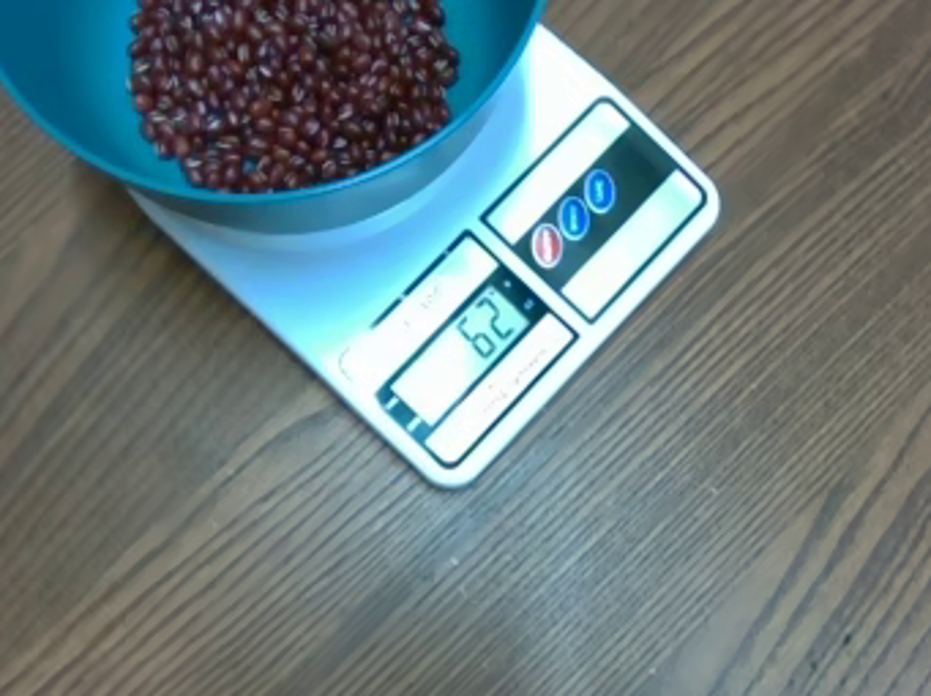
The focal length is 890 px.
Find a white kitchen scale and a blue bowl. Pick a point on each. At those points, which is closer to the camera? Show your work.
White kitchen scale: at (449, 301), depth ≈ 31.4 cm
Blue bowl: at (47, 15), depth ≈ 27.1 cm
Compare the depths: 27.1 < 31.4
Closer to the camera: blue bowl
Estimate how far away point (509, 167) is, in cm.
32.0
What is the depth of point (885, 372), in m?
0.334
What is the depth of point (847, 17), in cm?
35.8
